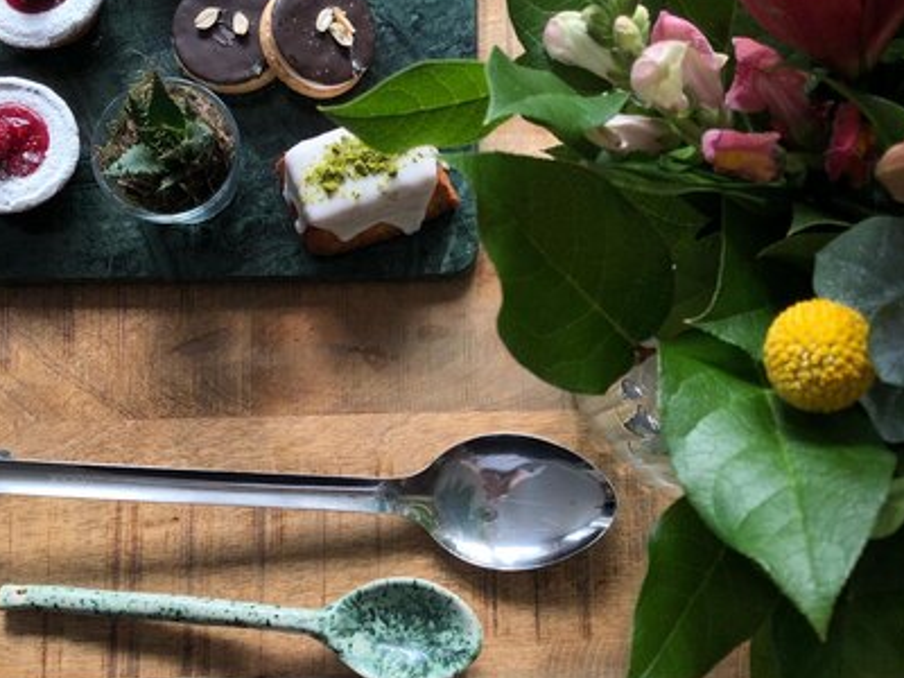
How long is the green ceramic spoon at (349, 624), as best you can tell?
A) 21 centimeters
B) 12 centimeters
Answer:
A
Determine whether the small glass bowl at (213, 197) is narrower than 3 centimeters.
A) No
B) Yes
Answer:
A
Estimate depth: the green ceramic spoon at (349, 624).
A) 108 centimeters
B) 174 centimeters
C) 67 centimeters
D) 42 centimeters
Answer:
A
